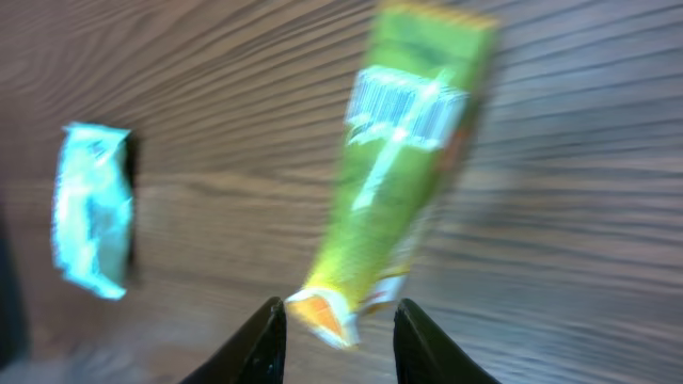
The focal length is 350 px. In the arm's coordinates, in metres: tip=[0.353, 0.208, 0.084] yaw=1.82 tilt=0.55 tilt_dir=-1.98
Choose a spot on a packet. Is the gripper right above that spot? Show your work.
Packet: at (93, 196)
Where the gripper would land: (372, 285)
Gap right in the picture ≈ -0.239 m
Gap up in the picture ≈ 0.011 m
Picture right, in the arm's axes = (cos(yaw), sin(yaw)) = (cos(1.82), sin(1.82)) = (-0.247, 0.969)
Picture up, in the arm's axes = (-sin(yaw), cos(yaw)) = (-0.969, -0.247)
Move = gap right · picture right + gap up · picture up = -0.239 · (-0.247, 0.969) + 0.011 · (-0.969, -0.247) = (0.048, -0.234) m
New position = tip + move = (0.353, 0.208) + (0.048, -0.234) = (0.401, -0.026) m
Length of the move = √(0.048² + (-0.234)²) = 0.239 m
Lined up (within 0.02 m)? 0.239 ≥ 0.02, so no
